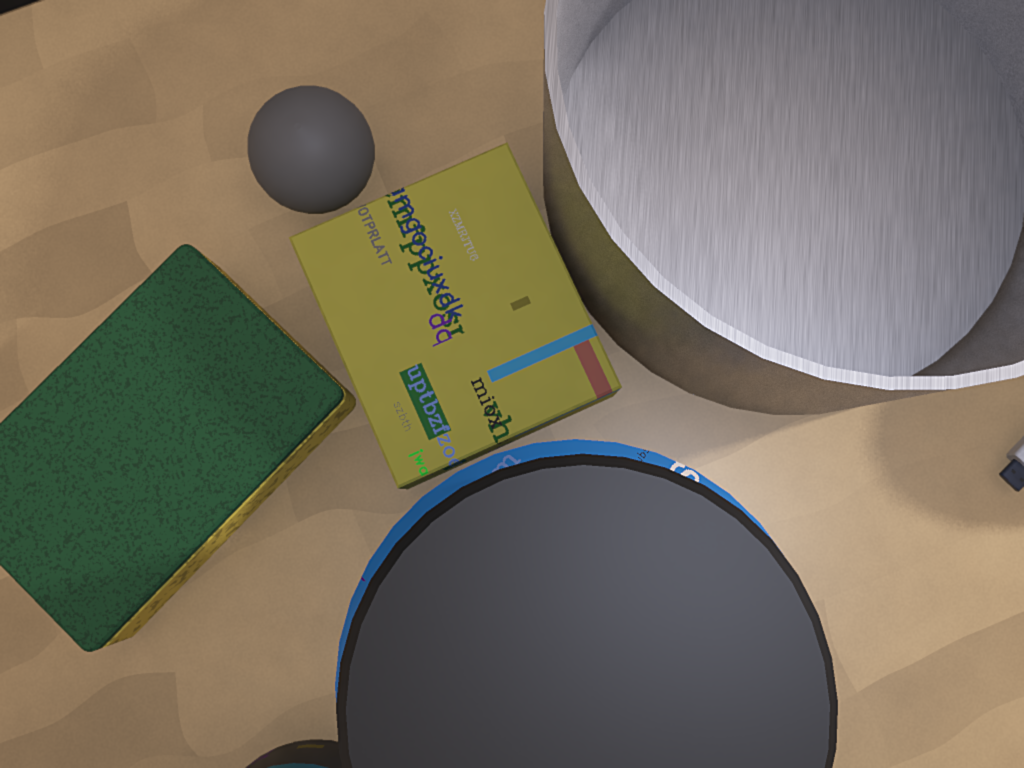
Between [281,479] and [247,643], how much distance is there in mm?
54

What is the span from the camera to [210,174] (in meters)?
0.319

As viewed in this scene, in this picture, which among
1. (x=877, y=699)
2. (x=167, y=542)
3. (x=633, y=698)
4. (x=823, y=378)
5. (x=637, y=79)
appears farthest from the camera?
(x=637, y=79)

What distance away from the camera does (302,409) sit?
0.917 feet

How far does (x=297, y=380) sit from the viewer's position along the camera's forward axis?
0.921 ft

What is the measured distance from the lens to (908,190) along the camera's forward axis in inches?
12.34

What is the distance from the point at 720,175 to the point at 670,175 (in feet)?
0.055

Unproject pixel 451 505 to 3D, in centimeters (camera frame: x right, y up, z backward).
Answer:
(-1.0, -2.0, -15.6)

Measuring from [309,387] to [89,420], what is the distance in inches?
2.60

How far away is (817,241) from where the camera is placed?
1.021 feet

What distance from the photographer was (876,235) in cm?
31.2

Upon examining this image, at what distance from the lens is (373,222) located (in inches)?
11.29

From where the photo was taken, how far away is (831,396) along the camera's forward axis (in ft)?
0.790

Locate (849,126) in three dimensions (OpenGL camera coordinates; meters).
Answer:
(0.114, 0.087, -0.316)

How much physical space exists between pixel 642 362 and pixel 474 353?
5.9 centimetres

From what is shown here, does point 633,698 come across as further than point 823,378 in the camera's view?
No

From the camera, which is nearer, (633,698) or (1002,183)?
(633,698)
